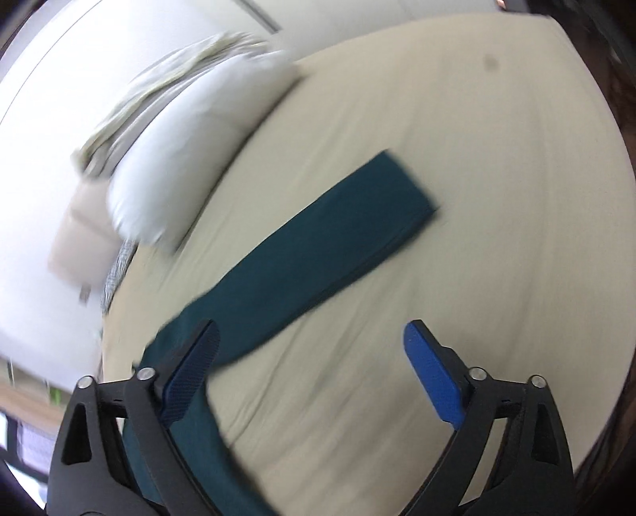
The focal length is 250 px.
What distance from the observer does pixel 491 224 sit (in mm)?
161

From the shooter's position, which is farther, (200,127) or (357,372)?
(200,127)

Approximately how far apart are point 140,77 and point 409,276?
769 millimetres

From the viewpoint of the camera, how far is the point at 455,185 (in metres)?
0.197

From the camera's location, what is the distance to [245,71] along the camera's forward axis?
18.17 inches

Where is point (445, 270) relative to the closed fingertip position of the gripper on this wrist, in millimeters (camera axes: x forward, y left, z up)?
(44, -106, 25)

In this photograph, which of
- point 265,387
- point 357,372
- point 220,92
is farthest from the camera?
point 220,92

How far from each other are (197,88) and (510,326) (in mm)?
669

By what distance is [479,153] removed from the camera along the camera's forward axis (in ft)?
0.626

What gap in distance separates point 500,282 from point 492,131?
17.3cm

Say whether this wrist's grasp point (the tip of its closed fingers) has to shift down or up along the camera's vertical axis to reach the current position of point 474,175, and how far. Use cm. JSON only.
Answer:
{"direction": "up", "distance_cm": 11.4}

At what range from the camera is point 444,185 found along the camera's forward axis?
0.204 m

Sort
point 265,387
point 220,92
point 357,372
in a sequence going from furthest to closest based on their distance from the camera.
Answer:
1. point 220,92
2. point 265,387
3. point 357,372

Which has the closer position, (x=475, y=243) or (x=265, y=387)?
(x=475, y=243)

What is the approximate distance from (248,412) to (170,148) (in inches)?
21.32

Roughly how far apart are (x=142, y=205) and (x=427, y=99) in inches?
23.90

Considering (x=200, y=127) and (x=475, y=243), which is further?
(x=200, y=127)

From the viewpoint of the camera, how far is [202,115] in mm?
463

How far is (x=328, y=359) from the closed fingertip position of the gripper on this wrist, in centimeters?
9.6

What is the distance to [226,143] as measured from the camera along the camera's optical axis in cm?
52.8

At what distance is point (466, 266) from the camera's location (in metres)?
0.163

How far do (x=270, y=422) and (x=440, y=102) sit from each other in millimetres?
437

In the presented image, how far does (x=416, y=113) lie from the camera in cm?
26.7

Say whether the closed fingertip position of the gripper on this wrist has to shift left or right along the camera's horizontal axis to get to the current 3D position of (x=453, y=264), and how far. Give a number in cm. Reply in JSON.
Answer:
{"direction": "right", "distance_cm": 11.2}

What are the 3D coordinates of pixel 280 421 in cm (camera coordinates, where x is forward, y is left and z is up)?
(20.1, 2.9, -16.2)

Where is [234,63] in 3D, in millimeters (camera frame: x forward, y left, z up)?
(443, 185, 472)

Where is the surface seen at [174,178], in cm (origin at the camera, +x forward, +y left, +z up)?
(48.5, 31.1, 18.0)
